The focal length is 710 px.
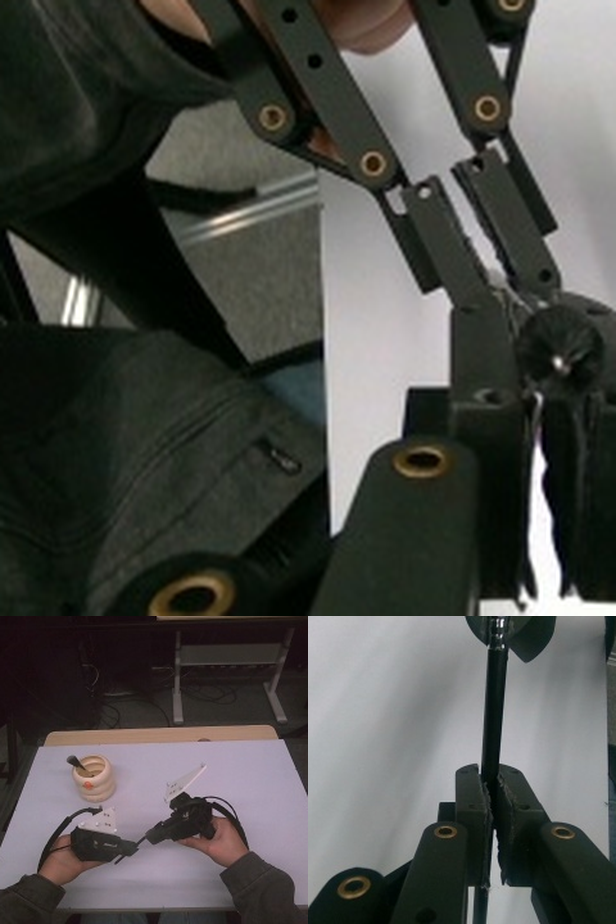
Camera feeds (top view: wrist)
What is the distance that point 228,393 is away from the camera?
14.16 inches

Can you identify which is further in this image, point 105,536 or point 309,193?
point 309,193

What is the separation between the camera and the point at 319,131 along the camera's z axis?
0.161m

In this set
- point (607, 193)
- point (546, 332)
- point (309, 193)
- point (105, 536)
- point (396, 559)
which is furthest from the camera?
point (309, 193)

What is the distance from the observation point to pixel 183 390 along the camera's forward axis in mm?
364

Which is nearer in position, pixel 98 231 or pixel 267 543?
pixel 267 543

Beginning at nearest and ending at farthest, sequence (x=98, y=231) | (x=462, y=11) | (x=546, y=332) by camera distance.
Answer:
(x=546, y=332) → (x=462, y=11) → (x=98, y=231)

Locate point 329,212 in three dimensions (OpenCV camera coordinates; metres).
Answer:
(0.011, -0.044, 0.327)

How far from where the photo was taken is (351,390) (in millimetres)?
271

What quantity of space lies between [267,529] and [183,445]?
58 millimetres

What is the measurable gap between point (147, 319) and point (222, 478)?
0.180 meters

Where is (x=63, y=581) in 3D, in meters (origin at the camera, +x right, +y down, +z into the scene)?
(-0.099, 0.114, 0.322)

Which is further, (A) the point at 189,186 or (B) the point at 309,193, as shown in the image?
(A) the point at 189,186

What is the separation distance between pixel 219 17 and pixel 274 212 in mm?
1009

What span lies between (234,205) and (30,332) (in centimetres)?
80.0

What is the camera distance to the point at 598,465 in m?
0.074

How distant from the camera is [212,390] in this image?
36.2 cm

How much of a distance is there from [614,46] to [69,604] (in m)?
0.333

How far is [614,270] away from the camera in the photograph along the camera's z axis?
9.44 inches

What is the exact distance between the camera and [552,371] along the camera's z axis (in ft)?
0.279

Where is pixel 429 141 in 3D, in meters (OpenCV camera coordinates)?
(0.056, -0.077, 0.320)

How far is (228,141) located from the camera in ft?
4.234

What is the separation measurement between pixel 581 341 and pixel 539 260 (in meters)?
0.058
